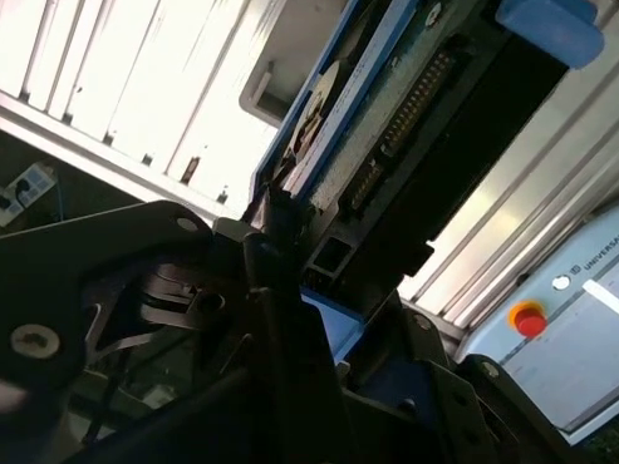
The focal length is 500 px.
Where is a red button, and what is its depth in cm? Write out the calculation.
Position in the image: (530, 322)
Endpoints: (519, 311), (541, 333)
Size in the image = sqrt((541 - 519)**2 + (333 - 311)**2) = 31 px
Physical size ~ 3.1 cm
Distance from the camera = focal length * physical size / size in the image = 500 * 3.1 / 31 = 50.0 cm
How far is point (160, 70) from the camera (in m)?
0.436
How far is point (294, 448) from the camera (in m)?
0.067
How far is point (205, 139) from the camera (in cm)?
46.9
